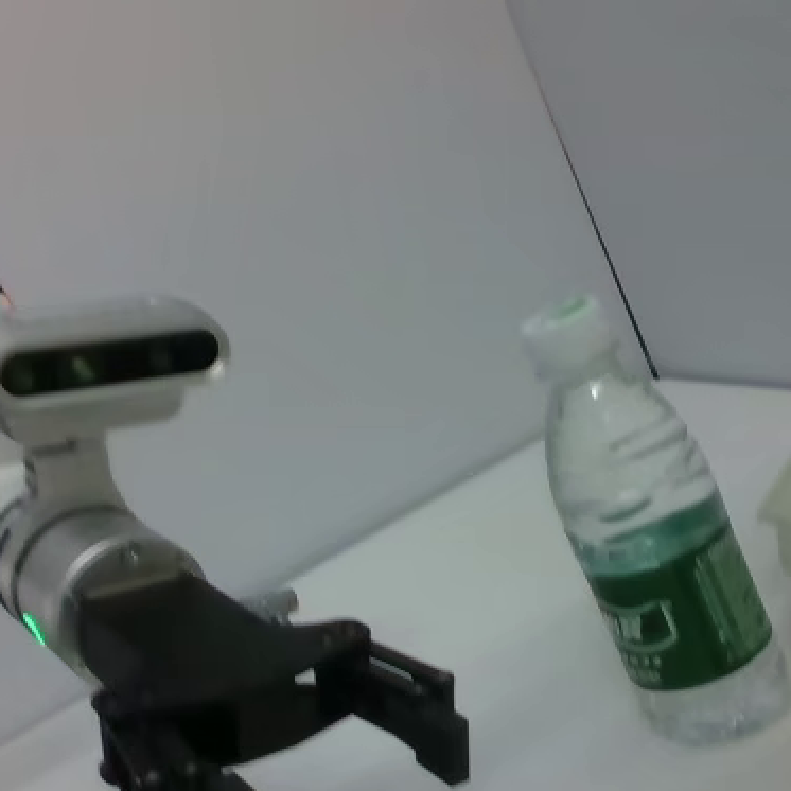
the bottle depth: 46.9 cm
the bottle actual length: 18.0 cm
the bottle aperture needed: 5.8 cm
